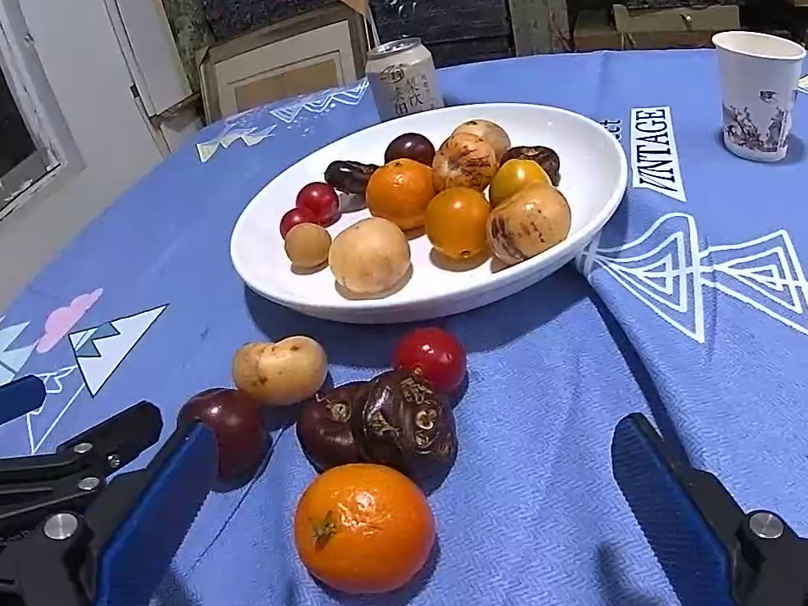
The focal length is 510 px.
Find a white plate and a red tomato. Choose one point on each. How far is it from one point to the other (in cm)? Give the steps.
White plate: pixel (593, 165), depth ≈ 30.2 cm
Red tomato: pixel (429, 350), depth ≈ 20.3 cm
Difference in the image plane ≈ 14.7 cm
Depth difference = 30.2 - 20.3 = 9.9 cm
Total distance = sqrt(difference in the image plane^2 + depth difference^2) = sqrt(14.7^2 + 9.9^2) = 17.7 cm
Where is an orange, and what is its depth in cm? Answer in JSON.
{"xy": [365, 528], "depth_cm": 13.7}
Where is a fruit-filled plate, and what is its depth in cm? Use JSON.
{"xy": [543, 228], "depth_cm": 23.3}
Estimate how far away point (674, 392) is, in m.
0.166
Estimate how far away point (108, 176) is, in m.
1.314
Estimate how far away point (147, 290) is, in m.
0.370
